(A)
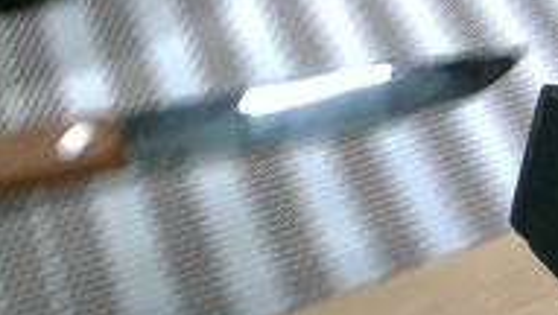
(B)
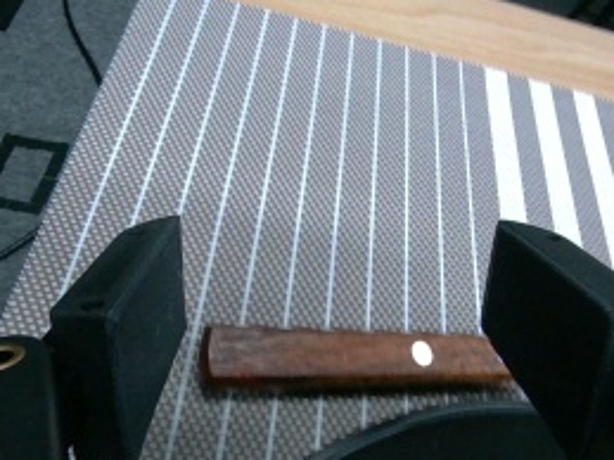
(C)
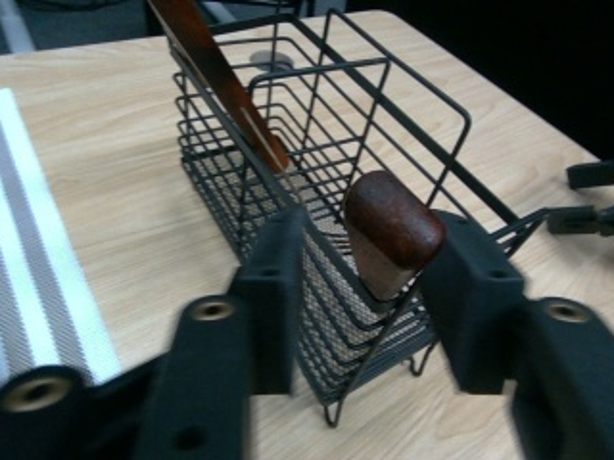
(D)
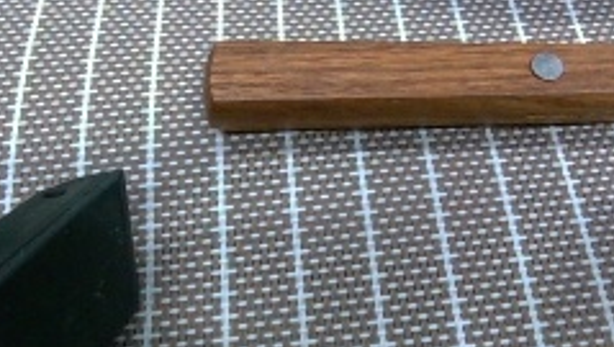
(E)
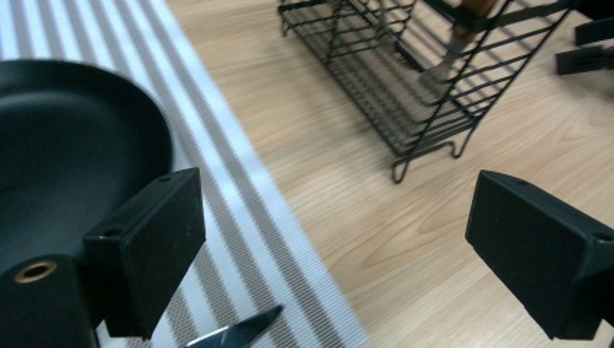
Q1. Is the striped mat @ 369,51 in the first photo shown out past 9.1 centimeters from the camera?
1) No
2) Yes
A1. 2) Yes

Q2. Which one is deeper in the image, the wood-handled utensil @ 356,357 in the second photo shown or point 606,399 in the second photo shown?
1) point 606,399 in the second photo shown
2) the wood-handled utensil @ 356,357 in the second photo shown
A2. 2) the wood-handled utensil @ 356,357 in the second photo shown

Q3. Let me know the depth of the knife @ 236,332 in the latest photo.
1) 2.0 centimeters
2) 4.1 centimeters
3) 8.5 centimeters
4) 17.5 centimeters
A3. 4) 17.5 centimeters

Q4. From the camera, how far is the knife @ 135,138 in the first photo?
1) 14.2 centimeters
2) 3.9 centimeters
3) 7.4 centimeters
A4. 1) 14.2 centimeters

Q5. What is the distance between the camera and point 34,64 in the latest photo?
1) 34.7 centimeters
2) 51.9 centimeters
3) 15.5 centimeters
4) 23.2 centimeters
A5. 4) 23.2 centimeters

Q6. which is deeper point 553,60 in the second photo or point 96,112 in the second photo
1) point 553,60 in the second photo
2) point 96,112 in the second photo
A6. 1) point 553,60 in the second photo

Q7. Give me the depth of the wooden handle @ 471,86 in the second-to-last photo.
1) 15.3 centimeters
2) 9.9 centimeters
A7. 2) 9.9 centimeters

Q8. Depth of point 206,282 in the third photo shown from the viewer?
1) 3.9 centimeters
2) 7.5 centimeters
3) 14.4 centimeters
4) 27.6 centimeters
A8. 4) 27.6 centimeters

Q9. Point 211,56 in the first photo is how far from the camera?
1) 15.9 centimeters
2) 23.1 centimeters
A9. 1) 15.9 centimeters

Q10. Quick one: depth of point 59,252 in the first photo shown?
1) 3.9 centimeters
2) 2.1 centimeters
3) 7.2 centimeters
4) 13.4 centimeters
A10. 4) 13.4 centimeters

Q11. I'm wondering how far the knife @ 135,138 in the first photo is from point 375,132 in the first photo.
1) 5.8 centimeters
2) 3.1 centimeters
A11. 1) 5.8 centimeters

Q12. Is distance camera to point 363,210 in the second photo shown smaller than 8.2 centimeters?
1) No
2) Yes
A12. 1) No

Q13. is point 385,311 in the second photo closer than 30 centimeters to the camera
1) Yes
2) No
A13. 1) Yes

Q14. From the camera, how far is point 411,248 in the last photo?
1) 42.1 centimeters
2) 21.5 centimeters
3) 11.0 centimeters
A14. 2) 21.5 centimeters

